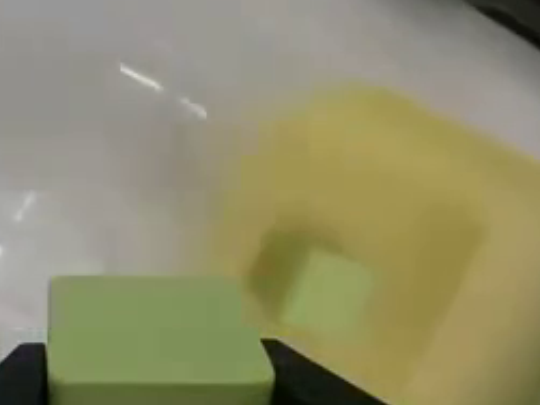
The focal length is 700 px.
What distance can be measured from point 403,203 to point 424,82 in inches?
1.96

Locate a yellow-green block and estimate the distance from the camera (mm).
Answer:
(151, 343), 96 mm

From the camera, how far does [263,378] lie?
0.09 metres

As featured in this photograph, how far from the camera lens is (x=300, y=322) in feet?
0.91

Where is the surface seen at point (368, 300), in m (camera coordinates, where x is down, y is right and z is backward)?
(0.043, 0.041, -0.320)

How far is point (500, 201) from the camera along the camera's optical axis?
13.05 inches

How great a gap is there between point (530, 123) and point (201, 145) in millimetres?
139

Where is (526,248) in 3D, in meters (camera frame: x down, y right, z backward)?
(0.021, 0.108, -0.338)

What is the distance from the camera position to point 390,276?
32.2 cm

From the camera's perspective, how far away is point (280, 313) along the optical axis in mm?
277

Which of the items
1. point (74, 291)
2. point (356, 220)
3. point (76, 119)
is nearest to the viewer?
point (74, 291)

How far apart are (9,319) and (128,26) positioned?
129 millimetres

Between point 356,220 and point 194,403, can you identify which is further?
point 356,220

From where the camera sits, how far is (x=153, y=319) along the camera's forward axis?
102 mm

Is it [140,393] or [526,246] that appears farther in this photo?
[526,246]

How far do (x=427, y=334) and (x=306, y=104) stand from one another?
0.12 m

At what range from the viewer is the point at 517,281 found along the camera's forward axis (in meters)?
0.34

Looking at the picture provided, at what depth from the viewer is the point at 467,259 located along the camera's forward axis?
1.087 feet
